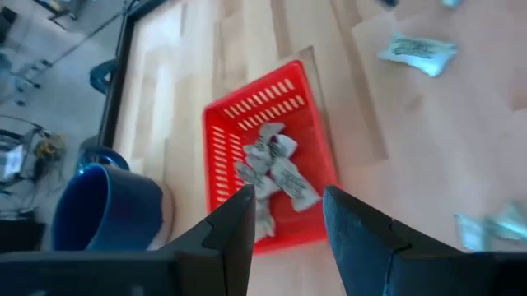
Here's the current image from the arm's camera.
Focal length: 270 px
**Question:** If the gripper must move toward the dark blue mug, should it shift left or right in this view?
**Answer:** left

**Question:** To slide the dark blue mug toward the centre of the photo, which side of it should I push, left or right?
**Answer:** left

